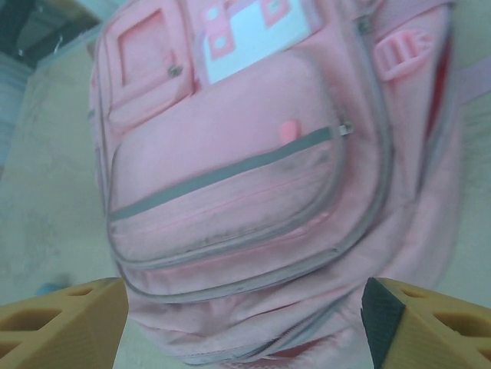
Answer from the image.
For the fingertips to be even with the bag located at column 277, row 137, the arm must advance 5.6 inches.
The side-to-side move that centers the gripper on the bag located at column 277, row 137 is 0.9 inches right.
The range from the camera to the pink webbing strap located at column 474, row 81 is 8.9 inches.
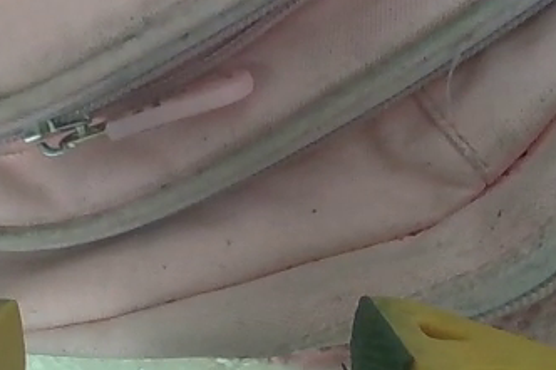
For the fingertips to be even with the bag located at column 175, row 20, the arm must advance 1.7 inches.
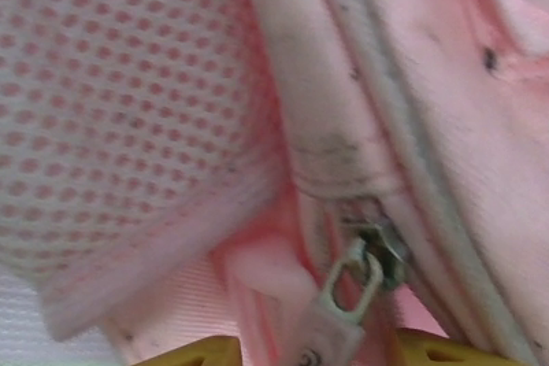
For the fingertips to be even with the bag located at column 173, row 59, the arm must advance 0.6 inches.
